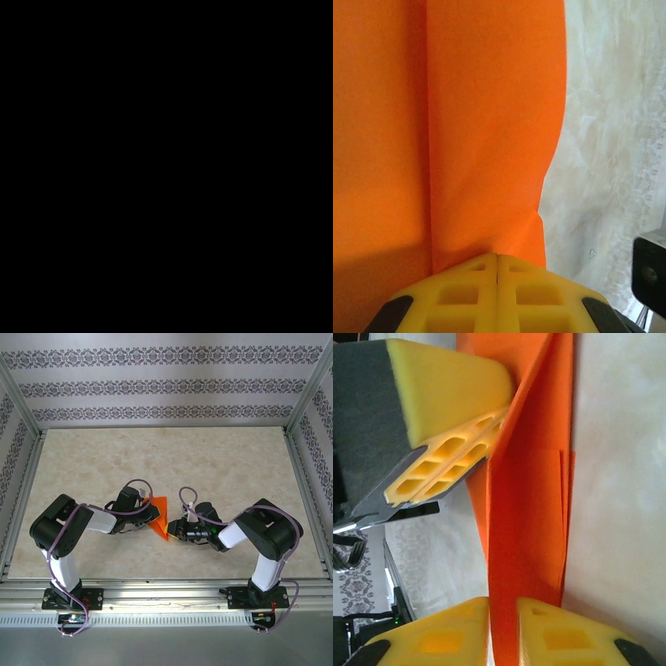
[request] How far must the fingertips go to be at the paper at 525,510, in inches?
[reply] 1.4
